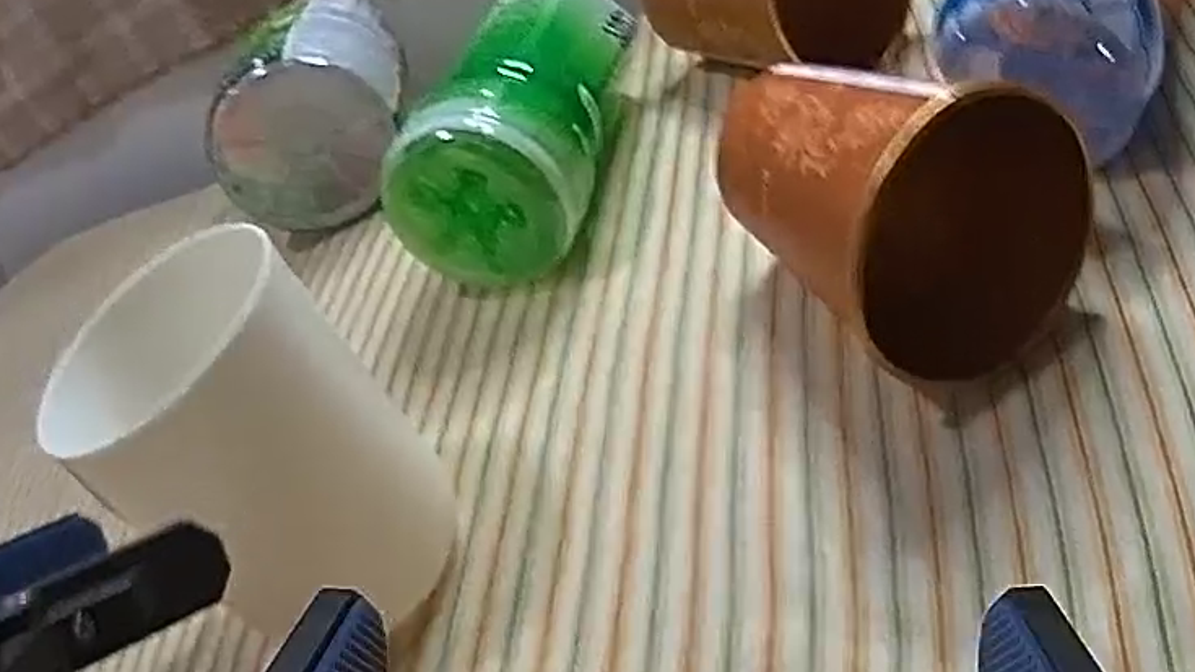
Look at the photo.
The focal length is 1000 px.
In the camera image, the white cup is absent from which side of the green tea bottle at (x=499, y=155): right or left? right
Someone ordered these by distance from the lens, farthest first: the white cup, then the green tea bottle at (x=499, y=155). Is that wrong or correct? wrong
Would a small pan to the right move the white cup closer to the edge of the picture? yes
